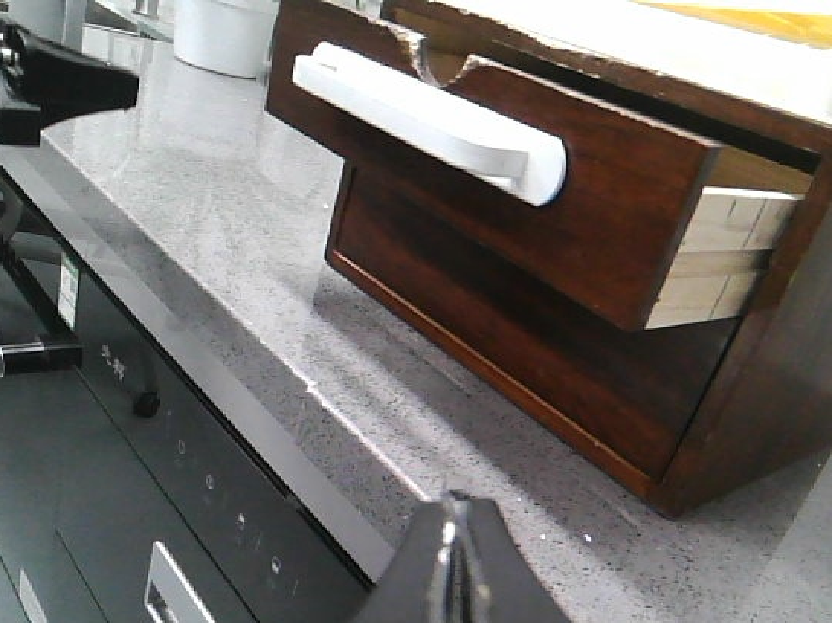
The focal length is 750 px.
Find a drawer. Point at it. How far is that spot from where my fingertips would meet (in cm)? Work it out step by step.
Where the fingertips would meet: at (465, 553), depth ≈ 11.7 cm
Drawer: at (663, 220), depth ≈ 29.3 cm
Forward = object depth - fingertip depth = 29.3 - 11.7 = 17.6 cm
Right of the fingertips ≈ 7.8 cm
Down from the fingertips ≈ -8.3 cm
Total distance = sqrt(forward^2 + right^2 + down^2) = sqrt(17.6^2 + 7.8^2 + (-8.3)^2) = 21.0 cm
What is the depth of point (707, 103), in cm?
36.6
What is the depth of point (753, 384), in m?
0.385
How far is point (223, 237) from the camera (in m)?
0.587
